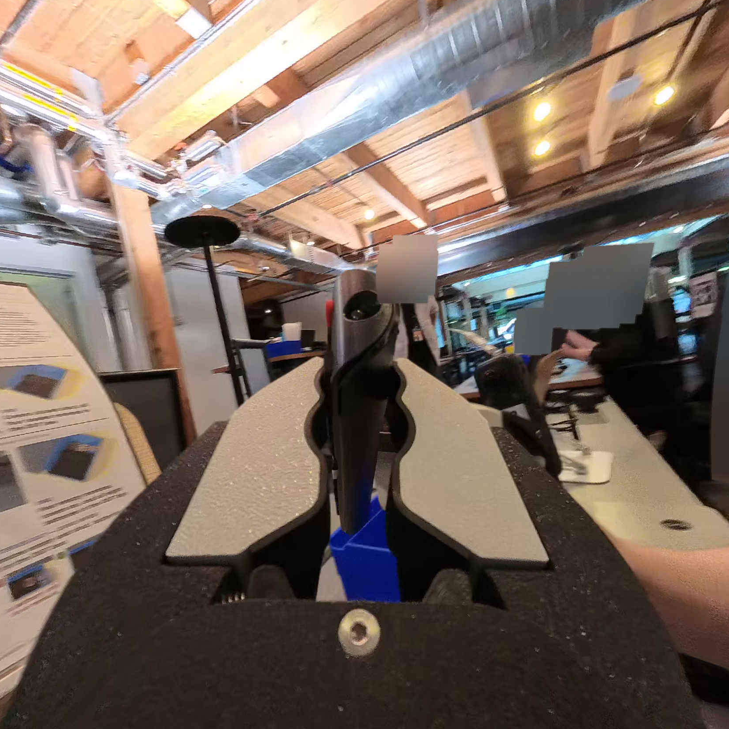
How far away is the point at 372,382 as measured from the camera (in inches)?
4.50

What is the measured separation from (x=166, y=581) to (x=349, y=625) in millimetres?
32

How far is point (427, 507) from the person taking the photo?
0.230ft

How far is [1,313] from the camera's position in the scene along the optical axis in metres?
0.426

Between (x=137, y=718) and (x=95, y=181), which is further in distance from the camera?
(x=95, y=181)

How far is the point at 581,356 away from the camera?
6.416 ft

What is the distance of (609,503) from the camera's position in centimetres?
63.8

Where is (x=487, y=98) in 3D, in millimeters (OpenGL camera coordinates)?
(808, 1714, -2425)

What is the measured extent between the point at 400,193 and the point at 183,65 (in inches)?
127.05

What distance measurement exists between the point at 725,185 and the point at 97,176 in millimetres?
7208

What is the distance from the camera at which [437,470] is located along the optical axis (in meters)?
0.080

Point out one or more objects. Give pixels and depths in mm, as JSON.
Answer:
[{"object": "black remote", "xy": [354, 456], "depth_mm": 127}]

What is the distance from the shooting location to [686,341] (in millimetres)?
1848

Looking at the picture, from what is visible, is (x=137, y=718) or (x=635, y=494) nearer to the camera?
(x=137, y=718)

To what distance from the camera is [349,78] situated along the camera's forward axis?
7.608 ft

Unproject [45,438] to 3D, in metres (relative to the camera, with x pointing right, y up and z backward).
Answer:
(-0.322, -0.077, -0.356)

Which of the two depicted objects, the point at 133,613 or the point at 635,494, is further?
the point at 635,494

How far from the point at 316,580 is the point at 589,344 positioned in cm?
207.8
